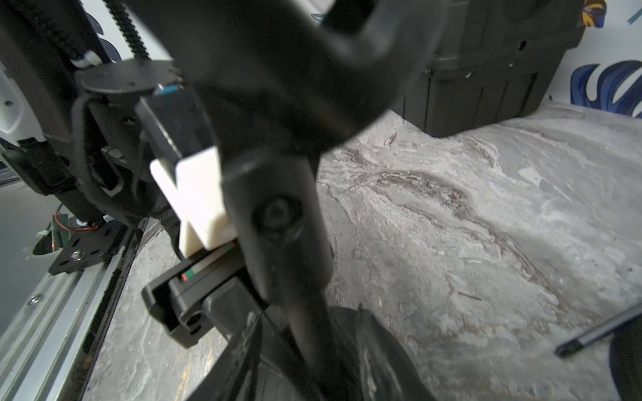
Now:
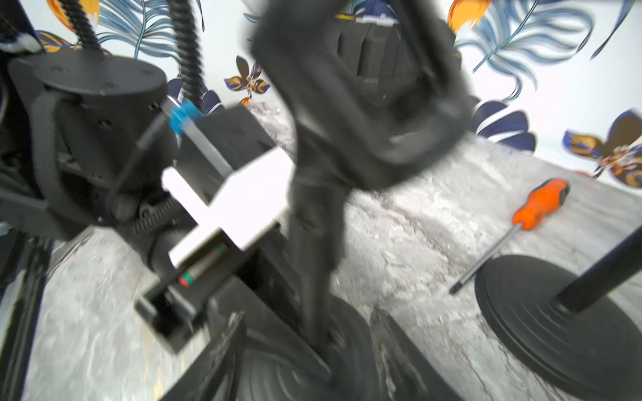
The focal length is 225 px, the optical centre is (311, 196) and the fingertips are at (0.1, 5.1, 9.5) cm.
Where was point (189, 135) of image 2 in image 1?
[142, 118]
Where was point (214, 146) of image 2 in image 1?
[165, 128]
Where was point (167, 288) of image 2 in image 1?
[169, 283]
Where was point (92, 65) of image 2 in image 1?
[134, 70]
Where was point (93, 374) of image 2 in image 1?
[145, 344]
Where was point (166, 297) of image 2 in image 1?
[169, 290]
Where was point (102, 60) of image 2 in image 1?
[141, 65]
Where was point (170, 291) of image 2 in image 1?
[169, 284]
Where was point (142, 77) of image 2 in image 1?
[166, 75]
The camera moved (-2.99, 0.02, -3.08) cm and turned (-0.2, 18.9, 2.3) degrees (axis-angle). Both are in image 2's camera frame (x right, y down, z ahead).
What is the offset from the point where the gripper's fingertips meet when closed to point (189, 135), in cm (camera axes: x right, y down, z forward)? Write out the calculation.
Same point in image 1: (142, 118)
Lens distortion: small
Corrected for the turn = (142, 118) rotated by (0.2, -18.9, -2.3) degrees = (-26, 95)
Parallax in x = -26 − 189 = -215 px
Pixels from centre = -26 − 311 = -337 px
Depth = (focal length × move right − pixels from centre × move ahead) ÷ parallax = (225 × (-2.99) − (-337) × (-3.08)) ÷ (-215) = (-672.75 − 1037.96) ÷ (-215) = -1710.71 ÷ (-215) = 8.0 cm
Right of the camera ≈ -4.3 cm
Down from the camera ≈ -2.0 cm
From the fingertips = (right, down, depth) − fingertips = (-4.3, -2.0, 8.0) − (0.1, 5.1, 9.5) = (-4.4, -7.1, -1.5) cm
Between the fingers? no
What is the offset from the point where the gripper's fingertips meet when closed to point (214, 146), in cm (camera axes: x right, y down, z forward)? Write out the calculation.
Same point in image 1: (165, 128)
Lens distortion: small
Corrected for the turn = (165, 128) rotated by (0.2, -18.9, -2.3) degrees = (20, 112)
Parallax in x = 20 − 214 = -194 px
Pixels from centre = 20 − 311 = -291 px
Depth = (focal length × move right − pixels from centre × move ahead) ÷ parallax = (225 × (-2.99) − (-291) × (-3.08)) ÷ (-194) = (-672.75 − 896.28) ÷ (-194) = -1569.03 ÷ (-194) = 8.1 cm
Right of the camera = (x − centre x) × depth ÷ focal length = (214 − 311) × 8.1 ÷ 225 = -3.5 cm
Down from the camera = (y − centre y) × depth ÷ focal length = (146 − 196) × 8.1 ÷ 225 = -1.8 cm
From the fingertips = (right, down, depth) − fingertips = (-3.5, -1.8, 8.1) − (0.1, 5.1, 9.5) = (-3.6, -6.9, -1.4) cm
Between the fingers? no
